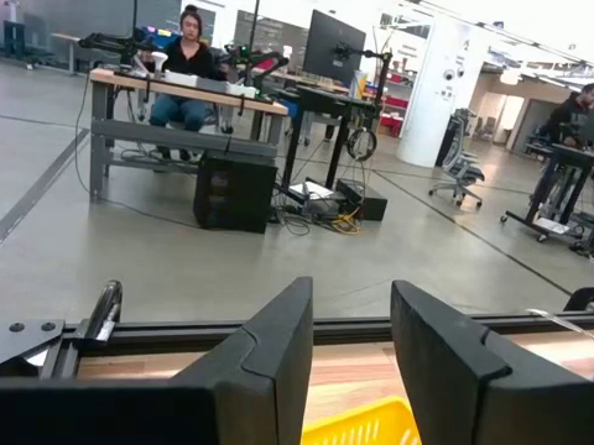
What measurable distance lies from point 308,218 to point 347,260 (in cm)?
68.9

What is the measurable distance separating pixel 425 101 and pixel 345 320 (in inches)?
191.83

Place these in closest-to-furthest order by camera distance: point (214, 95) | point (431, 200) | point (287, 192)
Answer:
point (214, 95) → point (287, 192) → point (431, 200)

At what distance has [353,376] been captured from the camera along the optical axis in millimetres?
363

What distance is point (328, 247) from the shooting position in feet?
8.501

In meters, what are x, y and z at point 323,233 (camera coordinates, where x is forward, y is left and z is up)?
(2.820, -0.189, -0.074)

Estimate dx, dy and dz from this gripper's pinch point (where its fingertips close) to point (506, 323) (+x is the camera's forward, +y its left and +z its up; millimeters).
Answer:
(371, -244, -105)

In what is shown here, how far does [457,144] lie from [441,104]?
20.57 inches

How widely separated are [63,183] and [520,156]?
5.155 metres

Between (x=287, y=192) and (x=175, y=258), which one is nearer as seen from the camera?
(x=175, y=258)

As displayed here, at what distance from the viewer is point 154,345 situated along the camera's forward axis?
35.3 cm

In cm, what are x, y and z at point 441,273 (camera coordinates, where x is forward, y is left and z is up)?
(246.7, -90.4, -32.2)

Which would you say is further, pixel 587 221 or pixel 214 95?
pixel 587 221

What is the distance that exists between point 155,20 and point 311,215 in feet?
9.434

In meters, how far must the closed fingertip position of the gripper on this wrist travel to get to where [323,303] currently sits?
1.868

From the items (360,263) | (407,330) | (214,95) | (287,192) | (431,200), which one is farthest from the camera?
(431,200)

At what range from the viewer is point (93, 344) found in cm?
33.3

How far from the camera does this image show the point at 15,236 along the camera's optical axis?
2041mm

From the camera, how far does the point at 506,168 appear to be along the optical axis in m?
5.044

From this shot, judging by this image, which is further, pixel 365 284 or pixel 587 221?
pixel 587 221

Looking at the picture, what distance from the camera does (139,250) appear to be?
2139 millimetres

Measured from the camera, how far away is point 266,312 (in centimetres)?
8.4

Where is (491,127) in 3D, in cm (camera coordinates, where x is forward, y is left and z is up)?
(519.8, -259.0, 125.9)

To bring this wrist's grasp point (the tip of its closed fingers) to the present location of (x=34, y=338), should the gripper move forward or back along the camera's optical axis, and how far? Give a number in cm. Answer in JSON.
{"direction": "forward", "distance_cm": 22.0}

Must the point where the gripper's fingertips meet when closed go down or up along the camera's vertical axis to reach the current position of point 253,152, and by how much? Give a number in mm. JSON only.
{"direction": "up", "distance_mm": 479}

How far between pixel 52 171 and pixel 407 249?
2.553 m

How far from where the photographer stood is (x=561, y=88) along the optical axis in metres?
4.797
